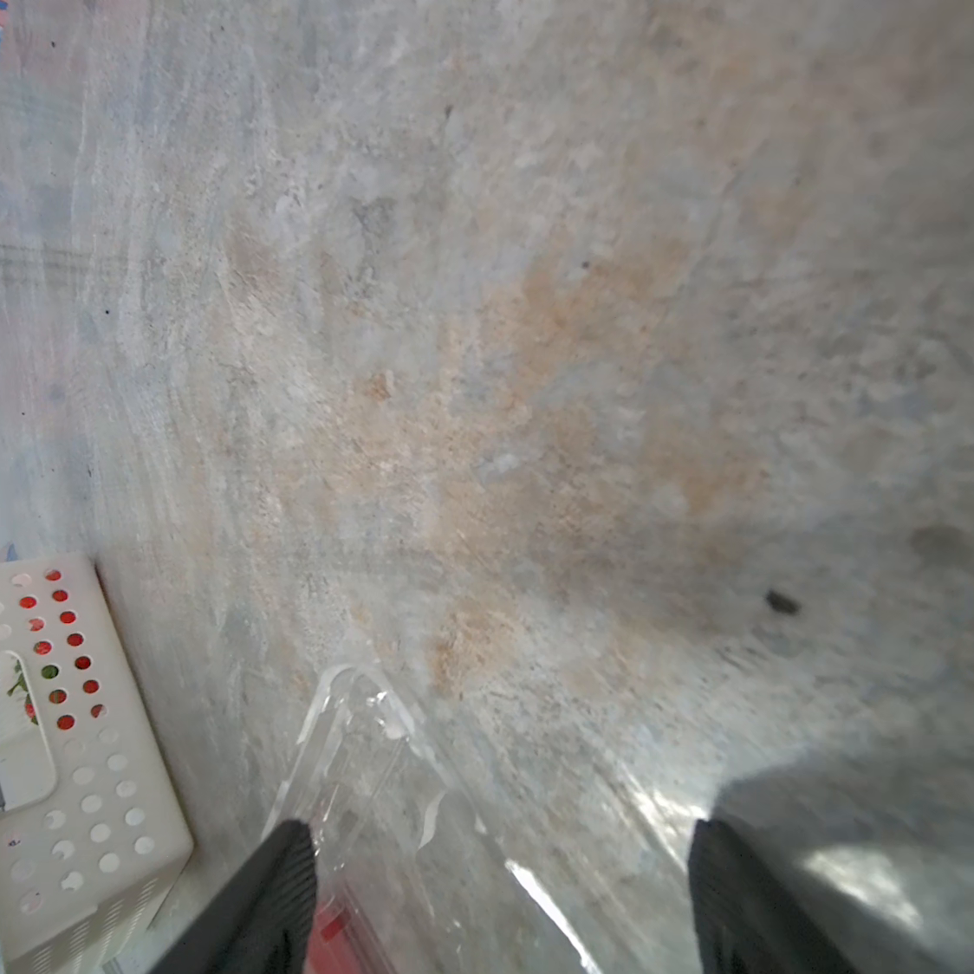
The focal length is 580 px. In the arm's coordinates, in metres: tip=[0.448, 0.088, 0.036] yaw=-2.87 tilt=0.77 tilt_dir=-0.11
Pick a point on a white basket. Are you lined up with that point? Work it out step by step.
White basket: at (72, 807)
Where the gripper would land if it went straight down: (600, 781)
Gap right in the image ≈ -0.286 m
Gap up in the image ≈ -0.126 m
Image right, in the arm's axes = (cos(yaw), sin(yaw)) = (cos(-2.87), sin(-2.87)) = (-0.963, -0.268)
Image up, in the arm's axes = (-sin(yaw), cos(yaw)) = (0.268, -0.963)
Move = gap right * image right + gap up * image up = -0.286 * (-0.963, -0.268) + (-0.126) * (0.268, -0.963) = (0.242, 0.198) m
Target = tip + move = (0.448, 0.088) + (0.242, 0.198) = (0.690, 0.286) m
Distance to move = sqrt(0.242^2 + 0.198^2) = 0.313 m
Lined up (within 0.02 m)? 0.313 >= 0.02, so no
